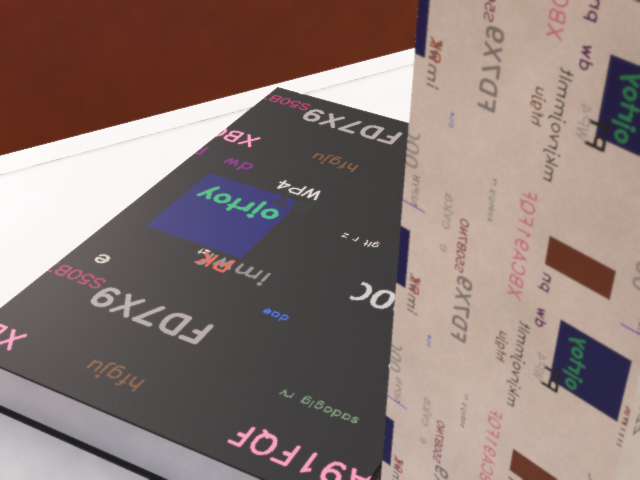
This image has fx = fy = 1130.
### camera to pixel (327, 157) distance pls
44 cm.

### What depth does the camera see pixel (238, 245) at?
39 cm.

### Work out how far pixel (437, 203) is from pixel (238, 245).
18 cm.

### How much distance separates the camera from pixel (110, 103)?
111 cm.

